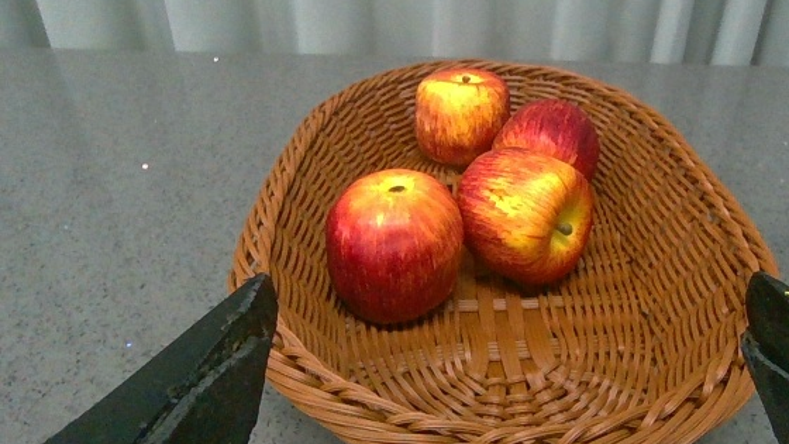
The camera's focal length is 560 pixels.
| the apple basket located at (705, 229) distance to camera (millimetres) | 273 |
| gripper lateral delta to the apple basket located at (705, 229) (millimetres; positive means right) | 116 |
